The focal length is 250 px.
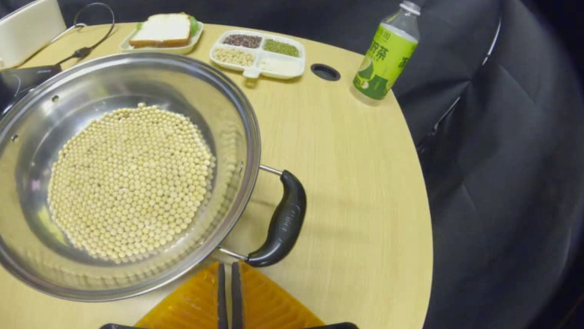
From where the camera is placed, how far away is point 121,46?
33.0 centimetres

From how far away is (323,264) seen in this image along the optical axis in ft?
0.713

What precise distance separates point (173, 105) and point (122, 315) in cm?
23.9

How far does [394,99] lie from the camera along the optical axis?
44.2 cm

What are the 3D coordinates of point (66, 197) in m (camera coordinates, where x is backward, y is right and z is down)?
(-0.159, -0.211, 0.036)

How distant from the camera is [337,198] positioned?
268 millimetres

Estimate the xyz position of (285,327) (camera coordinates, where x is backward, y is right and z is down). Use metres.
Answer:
(-0.078, 0.003, 0.073)

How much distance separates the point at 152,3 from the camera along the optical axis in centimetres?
46.2

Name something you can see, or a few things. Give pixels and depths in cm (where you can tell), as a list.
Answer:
- white toaster (24, 31)
- steel pot (40, 211): 13.7 cm
- green bottle (386, 50): 31.3 cm
- sandwich (162, 31): 34.9 cm

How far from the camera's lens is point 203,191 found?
7.79 inches

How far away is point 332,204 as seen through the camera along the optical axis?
262mm

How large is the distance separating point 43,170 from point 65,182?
3.7 cm

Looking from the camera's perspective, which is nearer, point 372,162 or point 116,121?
point 116,121

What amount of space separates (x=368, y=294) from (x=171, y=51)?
0.488 metres

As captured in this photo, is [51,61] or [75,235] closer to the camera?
[75,235]

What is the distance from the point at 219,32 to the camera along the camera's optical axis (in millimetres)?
455

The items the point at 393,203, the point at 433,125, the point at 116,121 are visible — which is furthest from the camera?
the point at 433,125

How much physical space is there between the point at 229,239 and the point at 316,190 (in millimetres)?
109
